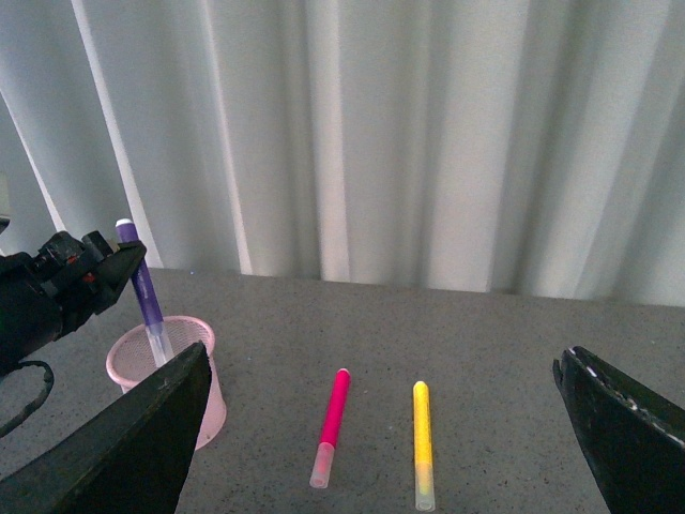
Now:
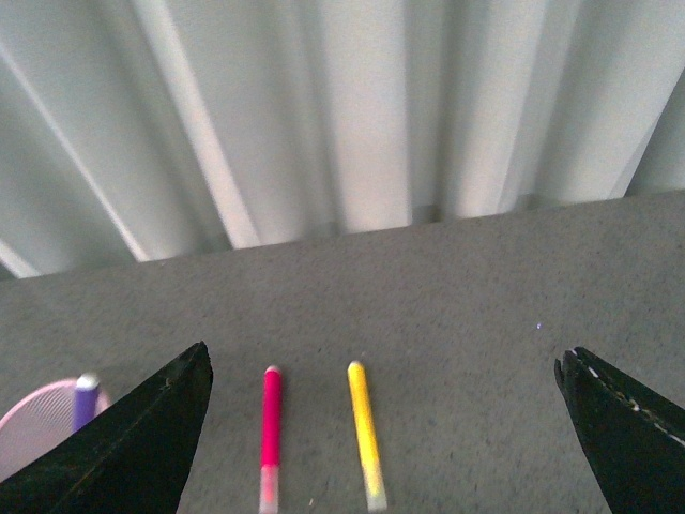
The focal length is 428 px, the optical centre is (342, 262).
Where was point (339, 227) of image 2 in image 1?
[421, 283]
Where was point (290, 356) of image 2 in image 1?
[361, 367]
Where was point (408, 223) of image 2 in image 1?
[486, 290]
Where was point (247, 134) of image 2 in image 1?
[367, 179]
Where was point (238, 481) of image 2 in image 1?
[294, 454]
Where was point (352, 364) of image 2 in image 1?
[419, 382]
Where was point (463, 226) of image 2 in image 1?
[539, 302]
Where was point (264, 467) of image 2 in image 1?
[322, 444]
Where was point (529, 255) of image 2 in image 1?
[603, 335]
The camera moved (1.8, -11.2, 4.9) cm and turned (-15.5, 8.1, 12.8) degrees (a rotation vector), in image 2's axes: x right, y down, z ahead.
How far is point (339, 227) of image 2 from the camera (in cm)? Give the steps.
In image 1: (421, 283)
Lens distortion: small
Without the rotation = (421, 283) rotated by (15.5, -8.1, -12.8) degrees = (351, 155)
Shift in y = 155 - 227 = -72 px
Pixels from centre = 155 - 262 = -107 px
Depth = (focal length · move down - pixels from centre · move ahead) / shift = (428 · (-11.2) - (-107) · 4.9) / (-72) = (-4793.6 - (-524.3)) / (-72) = -4269.3 / (-72) = 59.3 cm
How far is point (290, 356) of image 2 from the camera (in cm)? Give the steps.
In image 1: (361, 367)
Lens distortion: small
Without the rotation = (361, 367) rotated by (15.5, -8.1, -12.8) degrees = (310, 250)
Shift in y = 250 - 356 = -106 px
Pixels from centre = 250 - 262 = -12 px
Depth = (focal length · move down - pixels from centre · move ahead) / shift = (428 · (-11.2) - (-12) · 4.9) / (-106) = (-4793.6 - (-58.8)) / (-106) = -4734.8 / (-106) = 44.7 cm
